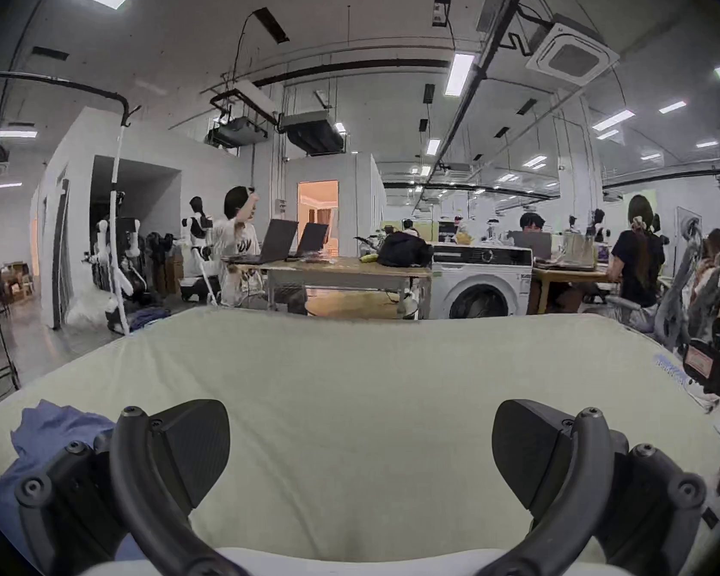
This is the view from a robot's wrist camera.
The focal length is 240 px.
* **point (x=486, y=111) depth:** 5524 millimeters.
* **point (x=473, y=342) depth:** 689 millimeters.
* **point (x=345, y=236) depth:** 6066 millimeters.
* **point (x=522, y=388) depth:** 425 millimeters.
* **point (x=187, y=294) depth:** 2988 millimeters.
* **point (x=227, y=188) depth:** 4731 millimeters.
